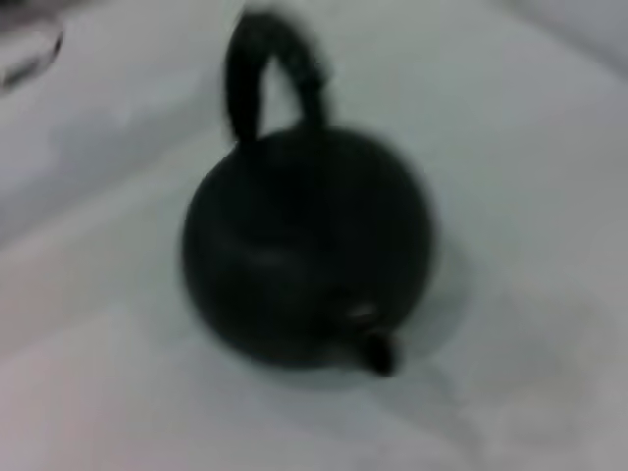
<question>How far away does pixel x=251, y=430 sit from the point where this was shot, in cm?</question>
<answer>27.8</answer>
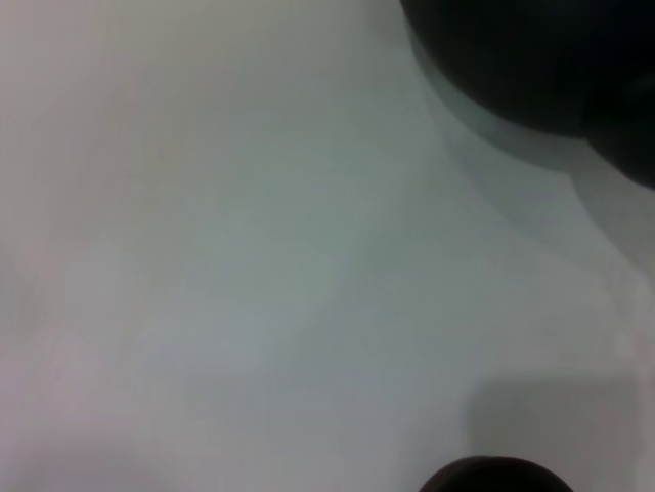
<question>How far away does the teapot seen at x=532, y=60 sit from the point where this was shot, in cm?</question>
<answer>16.5</answer>
